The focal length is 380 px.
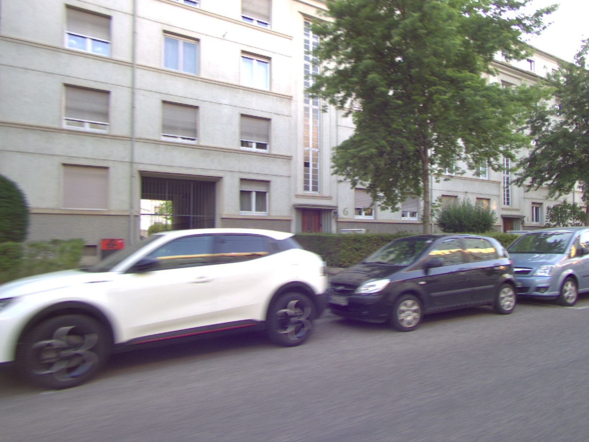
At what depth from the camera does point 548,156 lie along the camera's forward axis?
65.1ft

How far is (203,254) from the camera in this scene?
181 inches

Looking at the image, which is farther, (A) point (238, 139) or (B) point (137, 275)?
(A) point (238, 139)

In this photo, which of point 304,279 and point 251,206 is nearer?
point 304,279

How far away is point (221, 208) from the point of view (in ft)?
58.2

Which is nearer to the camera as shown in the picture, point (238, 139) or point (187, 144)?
point (187, 144)

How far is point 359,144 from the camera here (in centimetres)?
1043

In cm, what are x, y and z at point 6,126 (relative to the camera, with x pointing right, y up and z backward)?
(-1038, 326, -1406)

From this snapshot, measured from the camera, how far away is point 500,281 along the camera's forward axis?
22.9 feet

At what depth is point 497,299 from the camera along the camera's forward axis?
6758 millimetres

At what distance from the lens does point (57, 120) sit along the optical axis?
14.8 meters

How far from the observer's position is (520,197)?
95.6 feet

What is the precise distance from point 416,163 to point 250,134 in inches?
338

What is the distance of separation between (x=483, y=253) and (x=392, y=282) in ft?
8.36

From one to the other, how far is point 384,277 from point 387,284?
0.12 meters

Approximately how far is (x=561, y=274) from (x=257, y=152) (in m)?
13.9

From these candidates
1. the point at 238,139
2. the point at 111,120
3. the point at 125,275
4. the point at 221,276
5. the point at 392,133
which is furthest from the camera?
the point at 238,139

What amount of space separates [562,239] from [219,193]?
13.6m

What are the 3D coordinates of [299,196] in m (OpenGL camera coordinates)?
(0.24, 1.21, -19.86)

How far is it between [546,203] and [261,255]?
33.7 metres

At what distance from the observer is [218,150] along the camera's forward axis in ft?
58.2

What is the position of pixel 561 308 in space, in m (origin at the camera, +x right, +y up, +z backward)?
(4.93, -1.56, -6.85)

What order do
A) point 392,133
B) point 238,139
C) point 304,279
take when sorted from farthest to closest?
1. point 238,139
2. point 392,133
3. point 304,279
